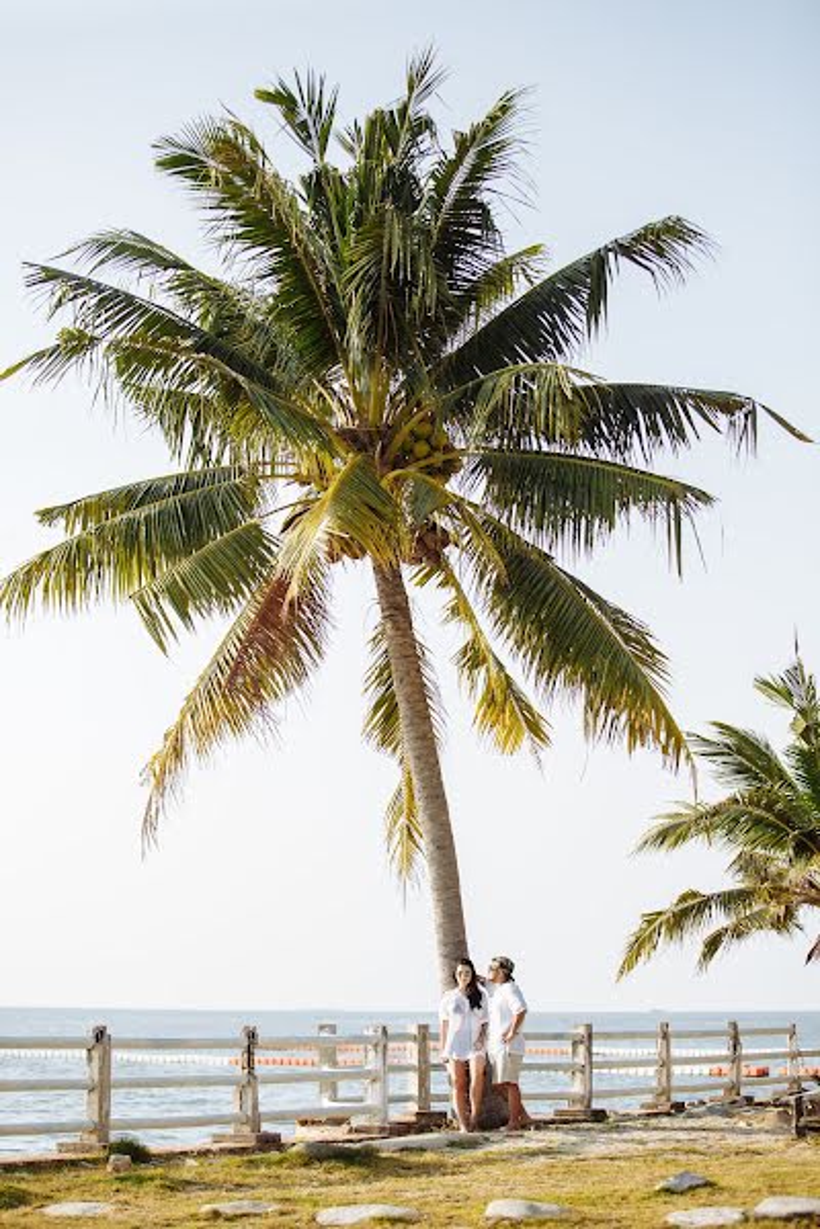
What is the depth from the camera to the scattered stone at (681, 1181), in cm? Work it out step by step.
Edge pixels: (657, 1191), (708, 1178)
Actual size parallel to the image plane ≈ 36.0 cm
Size in the image = √((708 - 657)² + (1191 - 1178)²) = 53 px
Focal length ≈ 1760 px
Distance = focal length · actual size / size in the image = 1760 · 36.0 / 53 = 1195.5 cm
